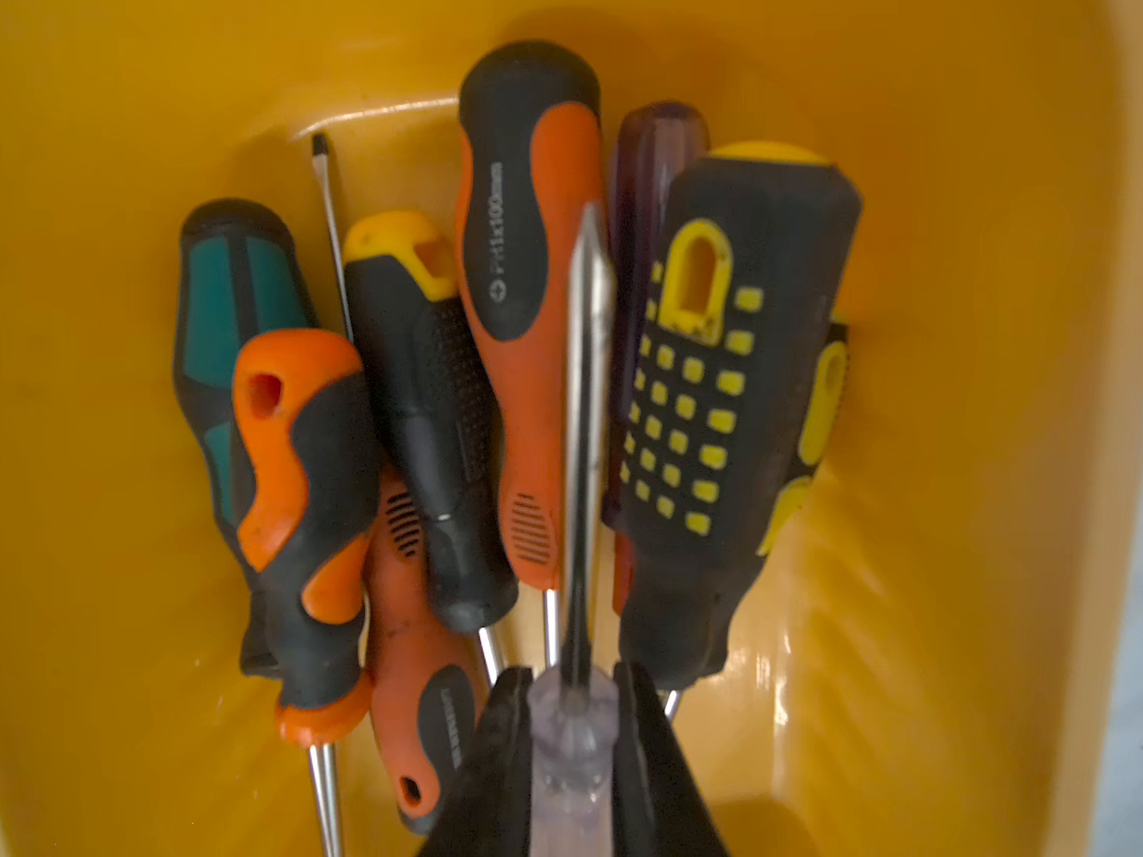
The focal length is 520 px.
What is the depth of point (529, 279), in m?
0.098
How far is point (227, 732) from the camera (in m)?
0.126
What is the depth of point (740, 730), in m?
0.165
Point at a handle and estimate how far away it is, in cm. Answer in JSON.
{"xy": [303, 411], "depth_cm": 9.6}
